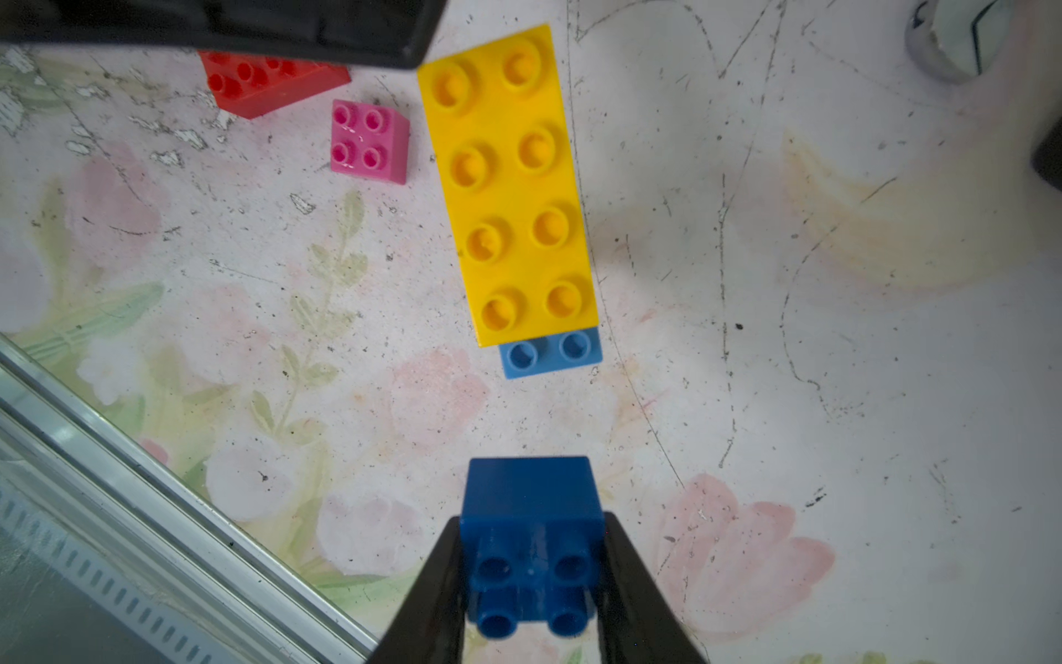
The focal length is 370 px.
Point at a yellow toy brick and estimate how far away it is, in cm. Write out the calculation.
Pixel: (488, 91)
Endpoints: (445, 199), (574, 175)
Span in pixels = √((574 − 445)² + (199 − 175)²) = 131 px
True span ≈ 3.1 cm
Depth = focal length × true span / span in pixels = 370 × 3.1 / 131 = 8.8 cm
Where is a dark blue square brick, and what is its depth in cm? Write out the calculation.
Pixel: (532, 517)
Endpoints: (463, 549), (601, 546)
Span in pixels = √((601 − 463)² + (549 − 546)²) = 138 px
True span ≈ 3.1 cm
Depth = focal length × true span / span in pixels = 370 × 3.1 / 138 = 8.3 cm
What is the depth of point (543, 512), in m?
0.08
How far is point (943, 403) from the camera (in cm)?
20.0
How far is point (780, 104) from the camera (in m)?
0.18
